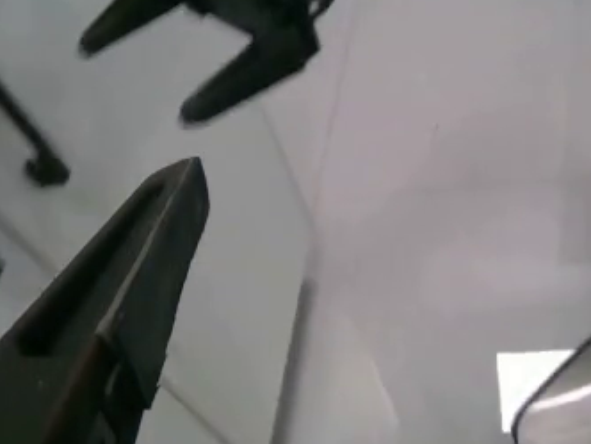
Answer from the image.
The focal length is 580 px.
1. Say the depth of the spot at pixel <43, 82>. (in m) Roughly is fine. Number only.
0.45
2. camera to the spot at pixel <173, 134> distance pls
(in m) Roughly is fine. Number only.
0.62
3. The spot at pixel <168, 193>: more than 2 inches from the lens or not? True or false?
true
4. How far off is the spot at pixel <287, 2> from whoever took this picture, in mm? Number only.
346
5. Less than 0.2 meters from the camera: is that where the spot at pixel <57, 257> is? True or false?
false
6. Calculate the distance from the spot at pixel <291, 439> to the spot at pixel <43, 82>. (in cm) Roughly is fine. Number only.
56
